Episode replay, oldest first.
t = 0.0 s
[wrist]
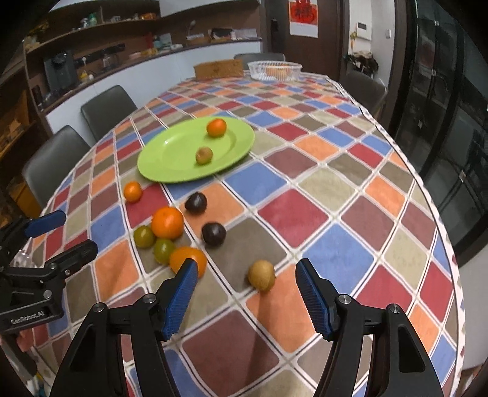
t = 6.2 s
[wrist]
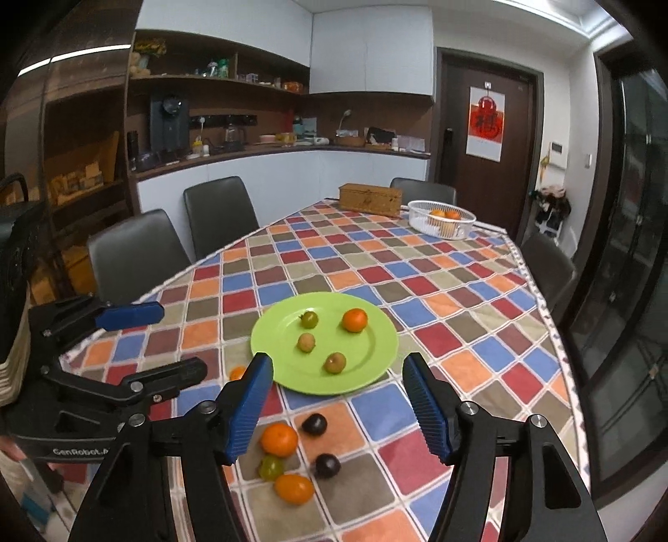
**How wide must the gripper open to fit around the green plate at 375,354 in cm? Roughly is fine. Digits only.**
22

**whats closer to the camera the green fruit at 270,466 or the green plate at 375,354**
green fruit

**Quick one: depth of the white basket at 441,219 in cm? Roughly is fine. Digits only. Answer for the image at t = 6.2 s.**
76

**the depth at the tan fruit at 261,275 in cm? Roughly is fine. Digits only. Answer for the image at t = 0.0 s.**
16

